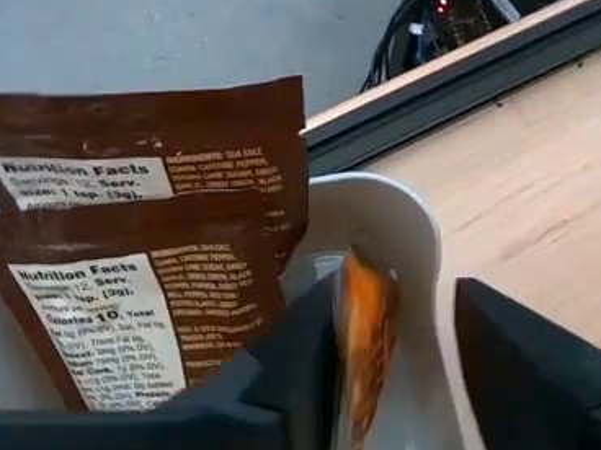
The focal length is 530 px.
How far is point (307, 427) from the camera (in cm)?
7.6
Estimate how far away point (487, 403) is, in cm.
8.7
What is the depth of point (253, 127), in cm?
11.6
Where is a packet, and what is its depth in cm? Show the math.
Location: (136, 282)
Edge pixels: (16, 316), (279, 291)
Apparent span = √((279 - 16)² + (316 - 291)²) = 264 px
True span ≈ 7.7 cm
Distance from the camera = focal length × true span / apparent span = 530 × 7.7 / 264 = 15.5 cm
